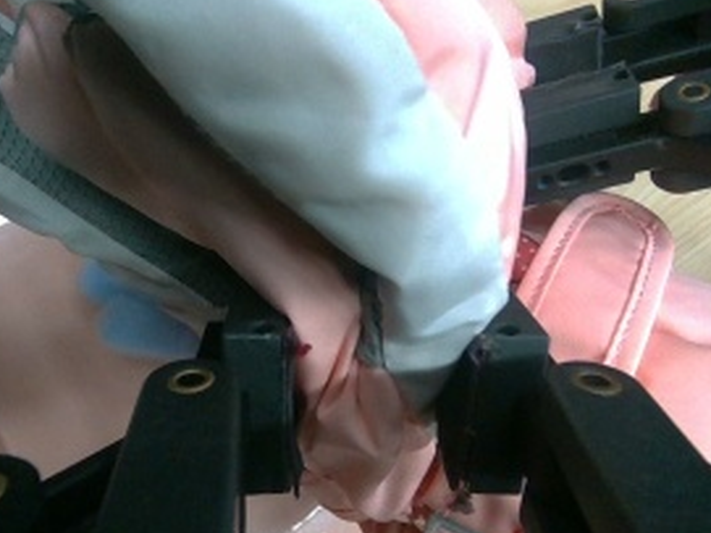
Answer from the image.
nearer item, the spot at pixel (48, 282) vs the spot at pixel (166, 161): spot at pixel (166, 161)
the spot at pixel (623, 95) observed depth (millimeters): 113
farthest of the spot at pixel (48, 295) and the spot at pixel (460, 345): spot at pixel (48, 295)
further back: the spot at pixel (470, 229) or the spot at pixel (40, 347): spot at pixel (40, 347)
